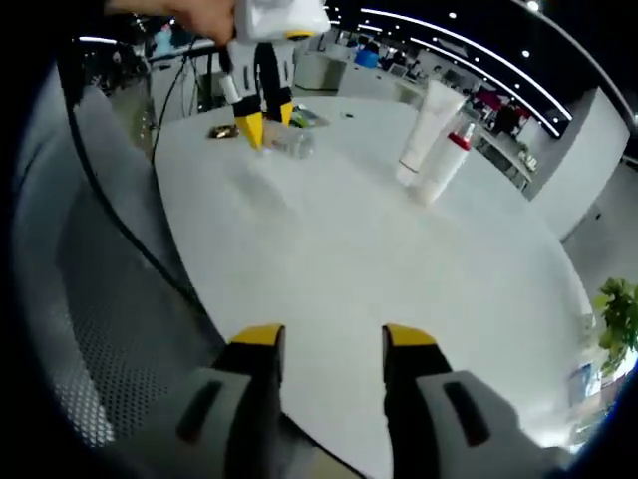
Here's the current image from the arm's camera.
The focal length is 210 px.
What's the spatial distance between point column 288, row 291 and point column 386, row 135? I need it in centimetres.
40.3

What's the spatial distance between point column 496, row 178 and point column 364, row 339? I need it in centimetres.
77.4

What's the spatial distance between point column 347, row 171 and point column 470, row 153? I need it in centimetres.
62.5

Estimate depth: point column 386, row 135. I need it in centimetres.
42.3

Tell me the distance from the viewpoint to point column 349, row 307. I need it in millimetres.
179

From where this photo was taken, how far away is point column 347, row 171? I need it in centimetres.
29.5

